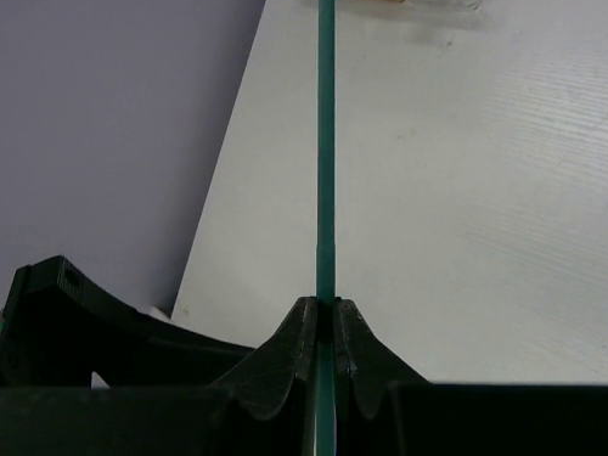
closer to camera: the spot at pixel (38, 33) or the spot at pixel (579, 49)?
spot at pixel (579, 49)
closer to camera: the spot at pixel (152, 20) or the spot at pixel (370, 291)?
spot at pixel (370, 291)
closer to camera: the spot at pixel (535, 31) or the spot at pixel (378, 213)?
spot at pixel (535, 31)
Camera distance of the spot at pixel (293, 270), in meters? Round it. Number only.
0.52
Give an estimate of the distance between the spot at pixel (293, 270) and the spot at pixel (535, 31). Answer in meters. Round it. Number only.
0.31
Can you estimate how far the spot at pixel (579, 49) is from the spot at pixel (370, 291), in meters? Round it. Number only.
0.26
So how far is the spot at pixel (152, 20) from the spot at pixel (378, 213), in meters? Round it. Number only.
0.35
